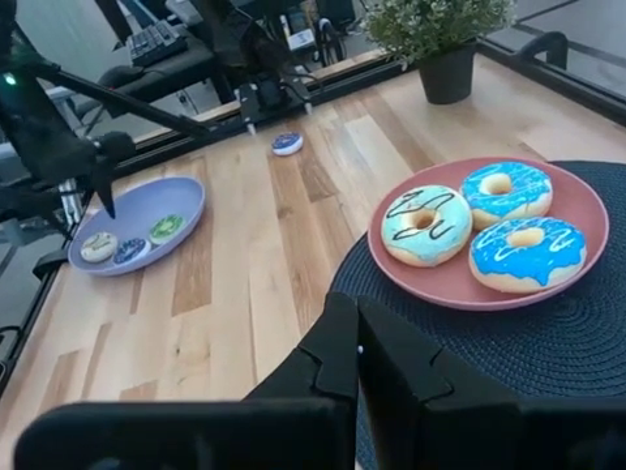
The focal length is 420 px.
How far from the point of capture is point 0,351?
1.476 ft

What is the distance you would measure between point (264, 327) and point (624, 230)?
0.321 m

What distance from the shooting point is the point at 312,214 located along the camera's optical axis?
502 millimetres

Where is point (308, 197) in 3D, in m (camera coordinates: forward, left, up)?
(0.532, 0.006, 0.047)

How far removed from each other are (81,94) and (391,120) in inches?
19.54

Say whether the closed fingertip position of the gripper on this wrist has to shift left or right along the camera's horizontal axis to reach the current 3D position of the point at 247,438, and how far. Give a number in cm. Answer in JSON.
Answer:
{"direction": "left", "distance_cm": 1.7}

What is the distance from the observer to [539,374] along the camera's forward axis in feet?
0.920

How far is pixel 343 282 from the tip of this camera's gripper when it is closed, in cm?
28.9

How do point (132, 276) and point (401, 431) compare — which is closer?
point (401, 431)

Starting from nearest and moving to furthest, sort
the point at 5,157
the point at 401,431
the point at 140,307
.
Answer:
the point at 401,431
the point at 140,307
the point at 5,157

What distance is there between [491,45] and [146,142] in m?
0.636

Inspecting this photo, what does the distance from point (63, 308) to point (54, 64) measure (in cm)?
39.0

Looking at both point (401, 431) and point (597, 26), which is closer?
point (401, 431)

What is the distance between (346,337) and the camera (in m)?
0.080

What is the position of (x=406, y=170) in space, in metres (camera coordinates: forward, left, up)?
(0.518, -0.114, 0.079)

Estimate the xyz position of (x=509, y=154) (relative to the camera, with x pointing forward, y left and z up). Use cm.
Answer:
(48.1, -22.4, 9.2)

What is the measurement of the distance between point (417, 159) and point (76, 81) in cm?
54.6

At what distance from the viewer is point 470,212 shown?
0.372m

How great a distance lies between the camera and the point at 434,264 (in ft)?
1.195

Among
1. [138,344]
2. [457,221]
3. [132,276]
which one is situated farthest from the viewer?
[132,276]

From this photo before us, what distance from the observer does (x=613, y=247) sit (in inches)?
13.36

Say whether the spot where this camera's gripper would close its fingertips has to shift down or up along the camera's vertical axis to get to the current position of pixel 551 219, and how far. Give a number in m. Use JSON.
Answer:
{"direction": "up", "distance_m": 0.031}

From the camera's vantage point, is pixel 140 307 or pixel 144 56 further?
pixel 144 56

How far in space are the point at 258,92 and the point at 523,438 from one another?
756 millimetres

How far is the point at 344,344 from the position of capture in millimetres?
77

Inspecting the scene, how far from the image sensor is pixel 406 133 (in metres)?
0.584

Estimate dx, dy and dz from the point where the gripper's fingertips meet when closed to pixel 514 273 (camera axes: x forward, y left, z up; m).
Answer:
(0.195, -0.135, -0.009)
